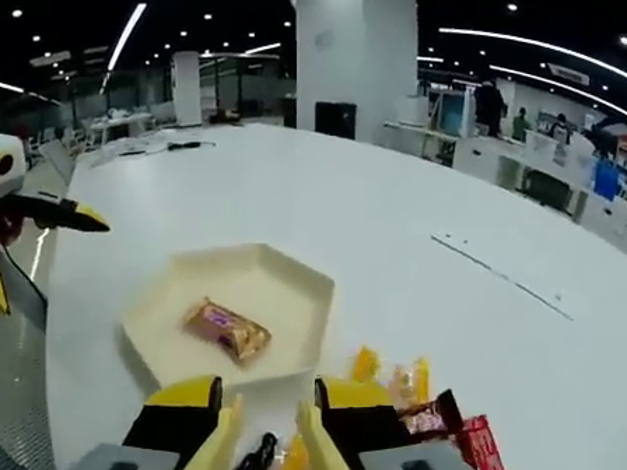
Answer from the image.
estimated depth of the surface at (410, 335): 28.5 centimetres
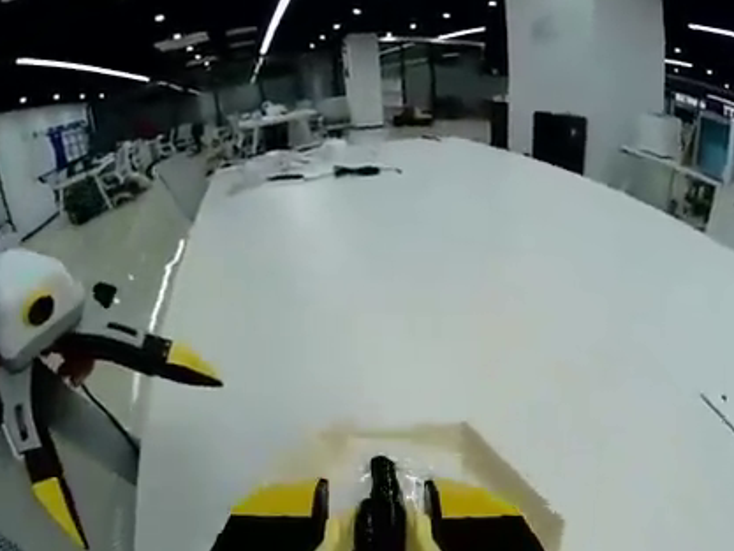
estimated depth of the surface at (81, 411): 26.5 centimetres
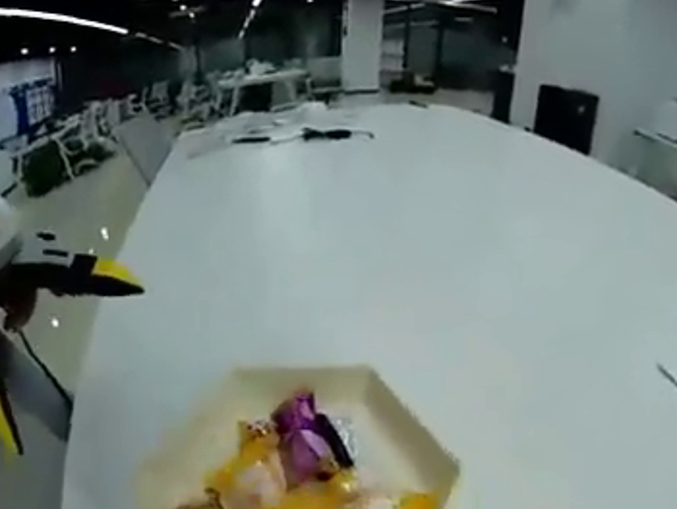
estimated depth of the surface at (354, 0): 528.6 centimetres
